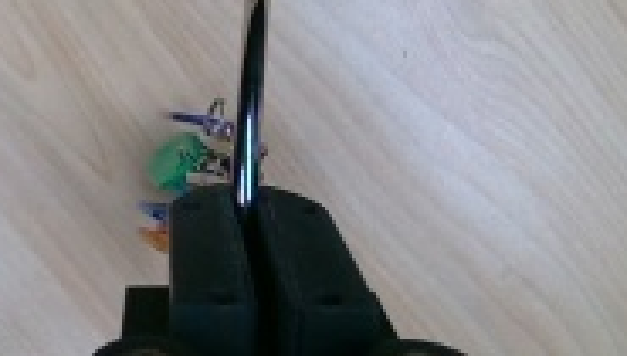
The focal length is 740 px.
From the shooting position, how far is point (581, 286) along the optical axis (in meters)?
0.35

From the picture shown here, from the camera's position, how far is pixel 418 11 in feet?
1.03

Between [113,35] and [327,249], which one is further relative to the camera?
[113,35]

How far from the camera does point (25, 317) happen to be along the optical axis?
281 mm

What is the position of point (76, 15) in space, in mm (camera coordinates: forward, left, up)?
(275, 91, 63)

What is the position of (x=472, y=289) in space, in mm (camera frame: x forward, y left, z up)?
(334, -67, -49)

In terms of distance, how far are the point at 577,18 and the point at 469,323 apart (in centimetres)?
13.5

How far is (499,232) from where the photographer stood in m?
0.33

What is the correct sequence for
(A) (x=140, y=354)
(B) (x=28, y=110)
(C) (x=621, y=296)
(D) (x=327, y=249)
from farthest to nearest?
(C) (x=621, y=296)
(B) (x=28, y=110)
(D) (x=327, y=249)
(A) (x=140, y=354)

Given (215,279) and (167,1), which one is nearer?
(215,279)

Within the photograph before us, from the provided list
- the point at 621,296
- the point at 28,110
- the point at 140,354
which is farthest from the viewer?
the point at 621,296

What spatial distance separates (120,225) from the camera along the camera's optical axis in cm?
28.8

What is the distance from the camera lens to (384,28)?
0.31 meters

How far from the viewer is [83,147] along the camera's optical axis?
280 mm

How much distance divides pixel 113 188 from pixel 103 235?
0.064 feet

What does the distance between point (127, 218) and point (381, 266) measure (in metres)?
0.11

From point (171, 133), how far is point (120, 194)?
0.104 feet

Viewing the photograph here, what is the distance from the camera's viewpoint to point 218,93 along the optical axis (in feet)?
0.96

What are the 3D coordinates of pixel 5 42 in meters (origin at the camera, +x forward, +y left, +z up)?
(0.268, 0.117, 0.052)

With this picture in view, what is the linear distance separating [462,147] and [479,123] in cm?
1.2

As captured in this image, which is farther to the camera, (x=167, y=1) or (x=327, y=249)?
(x=167, y=1)

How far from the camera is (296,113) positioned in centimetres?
30.3

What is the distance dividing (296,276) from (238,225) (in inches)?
1.11
